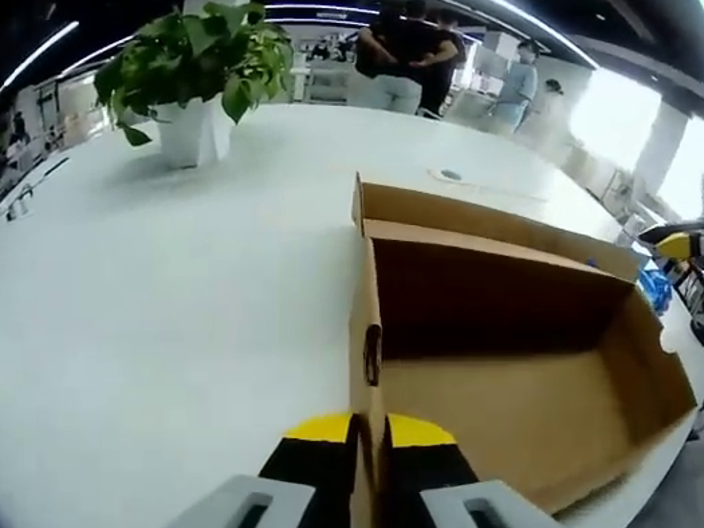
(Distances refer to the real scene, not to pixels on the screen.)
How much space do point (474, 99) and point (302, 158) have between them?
7.072 feet

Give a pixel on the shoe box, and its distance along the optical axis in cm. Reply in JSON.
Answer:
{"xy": [519, 377], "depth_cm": 17.1}

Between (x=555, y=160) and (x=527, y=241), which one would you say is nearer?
(x=527, y=241)

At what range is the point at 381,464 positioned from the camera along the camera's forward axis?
0.076m

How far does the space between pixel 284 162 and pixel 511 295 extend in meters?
0.401

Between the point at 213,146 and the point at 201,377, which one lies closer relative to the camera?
the point at 201,377

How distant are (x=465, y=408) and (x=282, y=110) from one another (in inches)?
34.57

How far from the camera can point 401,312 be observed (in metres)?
0.184

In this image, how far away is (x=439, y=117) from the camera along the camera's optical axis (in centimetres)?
204.5

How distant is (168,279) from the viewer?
0.235m

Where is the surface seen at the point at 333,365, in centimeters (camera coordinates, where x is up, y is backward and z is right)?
(-7.3, -19.5, -1.4)

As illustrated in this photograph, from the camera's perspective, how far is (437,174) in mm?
492

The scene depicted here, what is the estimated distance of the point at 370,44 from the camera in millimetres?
1661

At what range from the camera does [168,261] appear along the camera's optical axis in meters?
0.251

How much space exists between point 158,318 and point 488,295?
266 millimetres

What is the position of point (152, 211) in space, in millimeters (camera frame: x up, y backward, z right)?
(78, -316, -278)

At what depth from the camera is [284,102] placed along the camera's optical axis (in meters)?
2.577

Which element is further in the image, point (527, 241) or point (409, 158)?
point (409, 158)
